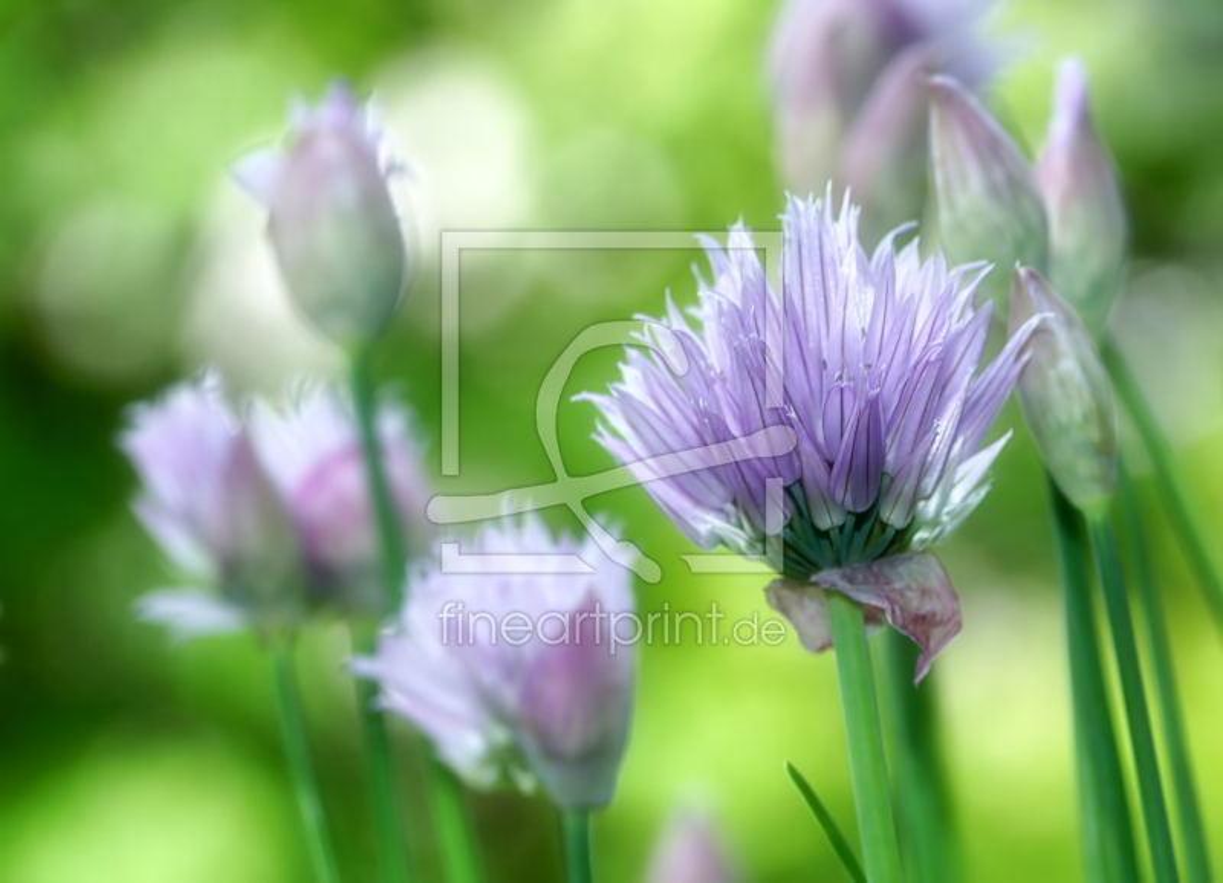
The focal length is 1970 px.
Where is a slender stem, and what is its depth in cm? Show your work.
Position in the image: (393, 595)
Endpoints: (356, 356), (448, 879)
Size in the image = sqrt((448 - 356)^2 + (879 - 356)^2) = 531 px
True size ≈ 4.4 cm
Depth = focal length * true size / size in the image = 1970 * 4.4 / 531 = 16.3 cm
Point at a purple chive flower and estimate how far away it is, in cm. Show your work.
Position in the image: (833, 407)
Endpoints: (742, 228), (934, 650)
Size in the image = sqrt((934 - 742)^2 + (650 - 228)^2) = 464 px
True size ≈ 3.0 cm
Depth = focal length * true size / size in the image = 1970 * 3.0 / 464 = 12.7 cm
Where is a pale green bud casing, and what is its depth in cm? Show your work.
Position in the image: (1083, 205)
Endpoints: (1064, 61), (1095, 333)
Size in the image = sqrt((1095 - 1064)^2 + (333 - 61)^2) = 274 px
True size ≈ 2.1 cm
Depth = focal length * true size / size in the image = 1970 * 2.1 / 274 = 15.1 cm
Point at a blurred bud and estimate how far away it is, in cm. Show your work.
Position in the image: (515, 663)
Endpoints: (445, 556), (601, 804)
Size in the image = sqrt((601 - 445)^2 + (804 - 556)^2) = 293 px
True size ≈ 2.2 cm
Depth = focal length * true size / size in the image = 1970 * 2.2 / 293 = 14.8 cm
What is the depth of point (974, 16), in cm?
18.9
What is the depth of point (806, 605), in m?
0.126
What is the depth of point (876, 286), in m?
0.125
